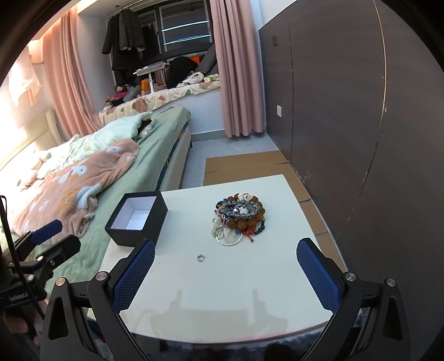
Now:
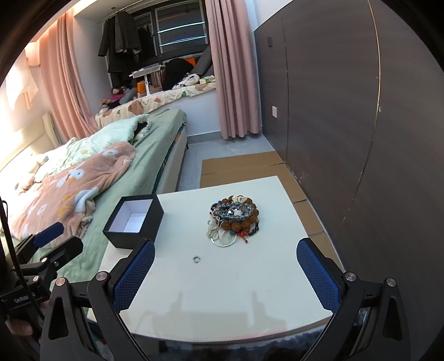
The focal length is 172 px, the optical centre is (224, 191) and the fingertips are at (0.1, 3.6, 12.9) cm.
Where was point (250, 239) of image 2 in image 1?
[256, 238]
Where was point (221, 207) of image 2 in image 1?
[226, 205]
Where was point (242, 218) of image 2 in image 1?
[248, 216]
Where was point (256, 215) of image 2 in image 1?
[262, 213]
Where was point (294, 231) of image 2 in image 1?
[300, 231]
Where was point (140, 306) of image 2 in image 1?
[139, 304]
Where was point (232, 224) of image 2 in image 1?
[237, 222]
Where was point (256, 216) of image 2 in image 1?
[262, 214]
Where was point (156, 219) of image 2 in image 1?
[159, 216]
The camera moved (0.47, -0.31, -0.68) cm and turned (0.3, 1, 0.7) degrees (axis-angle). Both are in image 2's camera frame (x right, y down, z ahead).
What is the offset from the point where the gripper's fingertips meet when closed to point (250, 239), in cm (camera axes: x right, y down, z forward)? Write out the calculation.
Match in image 1: (256, 238)
Lens distortion: small
Without the rotation = (256, 238) rotated by (-0.3, -1, -0.7) degrees = (254, 238)
Disparity in x = 254 - 250 = 4 px, too small to triangulate
Depth by eye ~ 31.0 cm
Right of the camera ~ 5.0 cm
Down from the camera ~ 9.1 cm
From the fingertips = (right, down, depth) - fingertips = (5.0, 9.1, 31.0) - (0.1, 3.6, 12.9) = (4.9, 5.5, 18.1) cm
Between the fingers? no
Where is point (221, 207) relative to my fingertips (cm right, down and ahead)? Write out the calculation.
Match in image 1: (226, 205)
Lens distortion: small
Without the rotation = (226, 205) rotated by (-0.3, -1, -0.7) degrees = (223, 206)
Disparity in x = 223 - 221 = 2 px, too small to triangulate
Depth by eye ~ 34.0 cm
Right of the camera ~ -0.7 cm
Down from the camera ~ 3.3 cm
From the fingertips = (right, down, depth) - fingertips = (-0.7, 3.3, 34.0) - (0.1, 3.6, 12.9) = (-0.8, -0.3, 21.1) cm
Between the fingers? no
